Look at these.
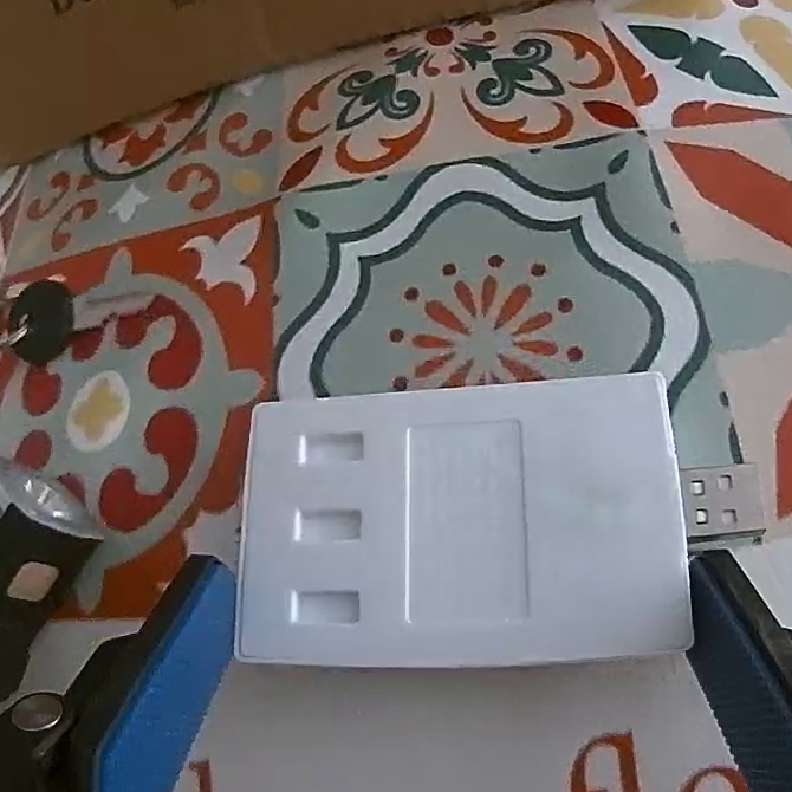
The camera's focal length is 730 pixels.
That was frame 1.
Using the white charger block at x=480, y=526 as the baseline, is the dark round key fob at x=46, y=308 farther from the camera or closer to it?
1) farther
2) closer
1
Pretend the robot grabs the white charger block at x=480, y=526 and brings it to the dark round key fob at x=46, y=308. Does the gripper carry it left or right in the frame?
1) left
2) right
1
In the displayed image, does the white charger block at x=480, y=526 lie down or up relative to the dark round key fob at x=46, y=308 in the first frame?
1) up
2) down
2
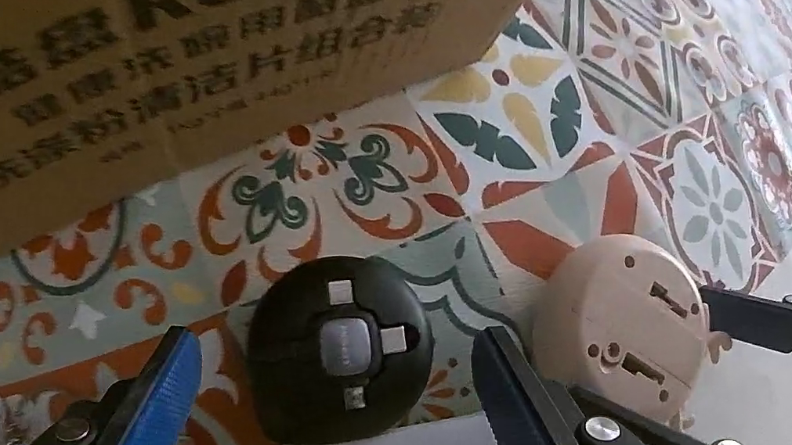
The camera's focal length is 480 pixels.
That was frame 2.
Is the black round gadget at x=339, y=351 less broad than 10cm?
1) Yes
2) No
1
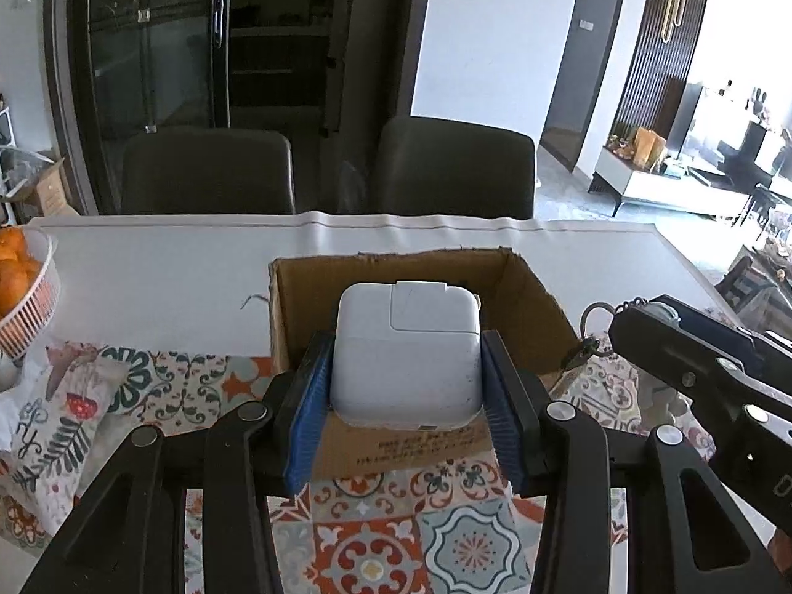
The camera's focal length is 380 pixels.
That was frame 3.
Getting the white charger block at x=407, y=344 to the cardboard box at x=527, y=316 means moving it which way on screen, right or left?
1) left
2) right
2
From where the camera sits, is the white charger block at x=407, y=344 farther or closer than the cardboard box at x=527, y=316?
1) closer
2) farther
1
